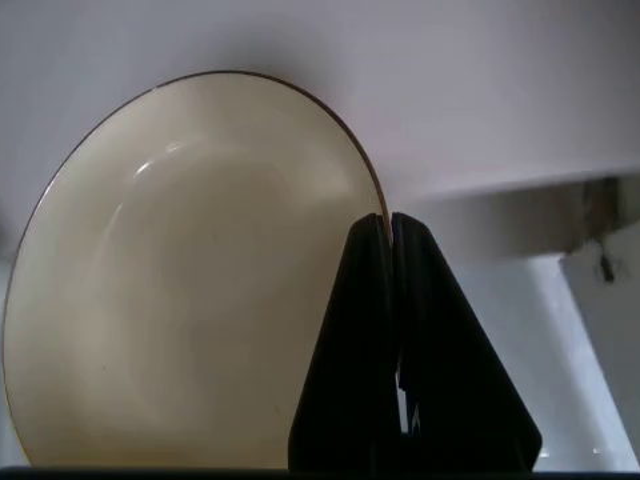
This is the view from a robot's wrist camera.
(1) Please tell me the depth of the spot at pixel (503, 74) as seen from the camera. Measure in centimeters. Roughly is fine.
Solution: Approximately 21 centimeters
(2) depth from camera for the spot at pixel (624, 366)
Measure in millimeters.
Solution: Approximately 351 millimeters
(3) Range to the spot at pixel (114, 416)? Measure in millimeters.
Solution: Approximately 156 millimeters
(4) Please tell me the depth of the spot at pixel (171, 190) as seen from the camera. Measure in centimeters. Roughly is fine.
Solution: Approximately 17 centimeters
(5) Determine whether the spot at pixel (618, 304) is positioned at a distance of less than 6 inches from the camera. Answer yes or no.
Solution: No
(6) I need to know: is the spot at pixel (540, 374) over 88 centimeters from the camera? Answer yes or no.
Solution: No
